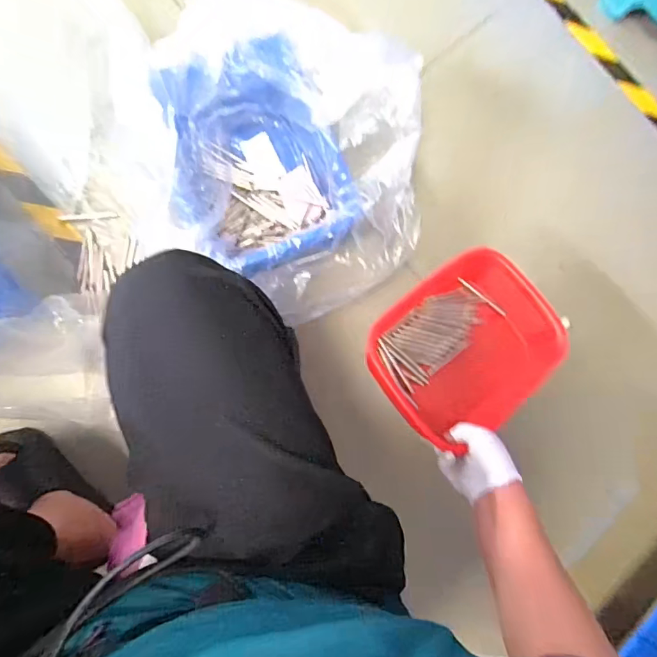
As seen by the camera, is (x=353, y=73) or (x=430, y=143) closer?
(x=353, y=73)

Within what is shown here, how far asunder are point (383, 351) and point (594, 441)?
68.5cm

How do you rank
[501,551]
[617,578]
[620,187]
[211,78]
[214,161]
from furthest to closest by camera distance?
[620,187] → [617,578] → [214,161] → [211,78] → [501,551]

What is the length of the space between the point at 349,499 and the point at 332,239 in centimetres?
43.3

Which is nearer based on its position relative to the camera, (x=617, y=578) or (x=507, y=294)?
(x=507, y=294)

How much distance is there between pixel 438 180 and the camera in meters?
0.93

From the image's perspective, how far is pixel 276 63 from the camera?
2.244 feet

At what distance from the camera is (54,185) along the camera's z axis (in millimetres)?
756

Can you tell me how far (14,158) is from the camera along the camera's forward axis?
30.31 inches

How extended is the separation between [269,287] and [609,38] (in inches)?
34.93

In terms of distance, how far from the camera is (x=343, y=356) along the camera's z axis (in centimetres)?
92.9

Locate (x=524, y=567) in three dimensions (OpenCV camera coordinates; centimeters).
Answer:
(19.4, 23.7, 45.6)

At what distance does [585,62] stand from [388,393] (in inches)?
31.49

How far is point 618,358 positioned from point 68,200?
1159mm

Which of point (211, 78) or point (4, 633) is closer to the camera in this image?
point (4, 633)

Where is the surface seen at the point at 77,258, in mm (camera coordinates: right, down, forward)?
(-427, -119, 784)

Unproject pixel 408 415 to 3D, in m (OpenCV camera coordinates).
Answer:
(0.108, 0.118, 0.623)

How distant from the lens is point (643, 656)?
69.4cm

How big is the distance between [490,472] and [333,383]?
442 mm

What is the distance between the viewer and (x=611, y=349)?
106.3cm

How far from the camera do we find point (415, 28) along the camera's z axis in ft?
2.94

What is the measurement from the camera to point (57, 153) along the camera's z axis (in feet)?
2.51

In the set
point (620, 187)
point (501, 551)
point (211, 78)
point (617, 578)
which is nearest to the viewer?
point (501, 551)
